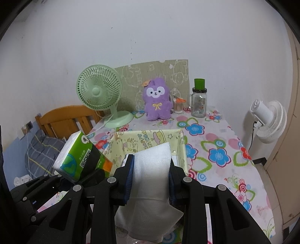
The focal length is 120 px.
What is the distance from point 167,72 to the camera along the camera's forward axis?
56.4 cm

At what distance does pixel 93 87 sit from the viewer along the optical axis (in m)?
0.415

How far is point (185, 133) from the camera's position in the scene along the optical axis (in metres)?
0.446

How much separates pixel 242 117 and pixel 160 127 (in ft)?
2.053

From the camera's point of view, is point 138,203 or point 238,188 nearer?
point 138,203

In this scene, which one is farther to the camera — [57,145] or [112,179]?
[57,145]

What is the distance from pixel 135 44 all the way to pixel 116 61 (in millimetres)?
149

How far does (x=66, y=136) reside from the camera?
0.871 metres

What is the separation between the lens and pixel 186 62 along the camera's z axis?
20.37 inches

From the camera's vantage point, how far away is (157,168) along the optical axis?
0.092 meters

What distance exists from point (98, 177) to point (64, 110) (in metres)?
0.871

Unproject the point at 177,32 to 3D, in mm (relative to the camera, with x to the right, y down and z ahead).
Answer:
(148, -494, 430)

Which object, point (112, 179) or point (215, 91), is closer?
point (112, 179)

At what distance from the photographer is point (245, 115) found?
0.609 meters

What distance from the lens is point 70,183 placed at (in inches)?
4.09

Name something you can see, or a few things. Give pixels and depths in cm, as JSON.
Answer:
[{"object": "plush toy", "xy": [157, 99], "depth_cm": 53.4}, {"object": "basket", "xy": [146, 139], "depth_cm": 32.9}]

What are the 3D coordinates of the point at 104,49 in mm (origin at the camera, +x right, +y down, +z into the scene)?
(-259, -452, 512)

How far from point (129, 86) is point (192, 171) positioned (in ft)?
1.796
